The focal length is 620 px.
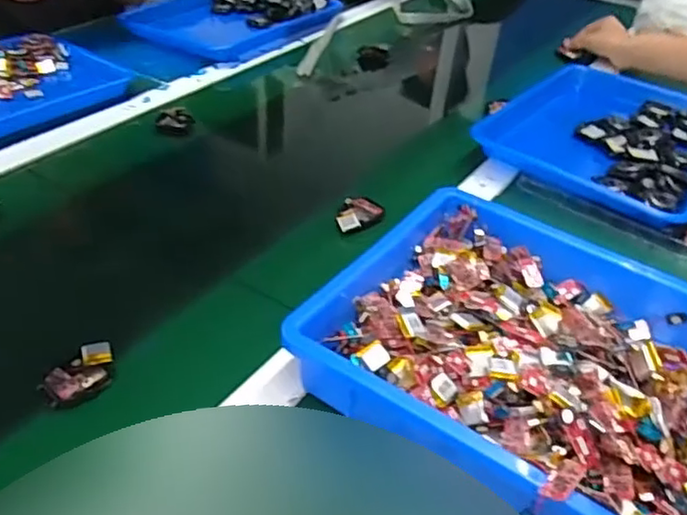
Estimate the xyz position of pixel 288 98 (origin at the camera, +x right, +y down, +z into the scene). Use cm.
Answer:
(-20.2, -58.6, 230.3)

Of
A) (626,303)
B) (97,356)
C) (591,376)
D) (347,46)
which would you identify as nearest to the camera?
(591,376)

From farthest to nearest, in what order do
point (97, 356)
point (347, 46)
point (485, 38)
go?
point (485, 38)
point (347, 46)
point (97, 356)

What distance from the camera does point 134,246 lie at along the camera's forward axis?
2.21 m

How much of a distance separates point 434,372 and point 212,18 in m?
0.87

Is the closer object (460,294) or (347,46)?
(460,294)

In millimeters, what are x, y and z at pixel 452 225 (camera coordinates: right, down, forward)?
(99, -29, 574)

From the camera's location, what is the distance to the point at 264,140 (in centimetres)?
237.5

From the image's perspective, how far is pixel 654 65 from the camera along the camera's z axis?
921 mm

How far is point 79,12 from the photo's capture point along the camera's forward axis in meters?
1.10

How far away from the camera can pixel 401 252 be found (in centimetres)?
53.7

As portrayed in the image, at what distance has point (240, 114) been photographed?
2319 mm

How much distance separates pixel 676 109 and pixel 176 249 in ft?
6.17

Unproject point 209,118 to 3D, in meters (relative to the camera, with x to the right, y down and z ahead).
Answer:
(-0.493, -0.511, 2.295)

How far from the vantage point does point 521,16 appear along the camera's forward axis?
172.5 cm

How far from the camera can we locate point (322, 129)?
2335mm

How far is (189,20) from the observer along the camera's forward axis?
1.05m

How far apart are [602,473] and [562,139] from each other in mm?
492

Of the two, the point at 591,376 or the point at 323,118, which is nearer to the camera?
the point at 591,376

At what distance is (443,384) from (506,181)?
1.105 ft

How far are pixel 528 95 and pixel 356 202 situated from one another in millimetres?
315

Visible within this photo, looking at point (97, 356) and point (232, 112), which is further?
point (232, 112)

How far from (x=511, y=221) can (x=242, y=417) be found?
0.929ft
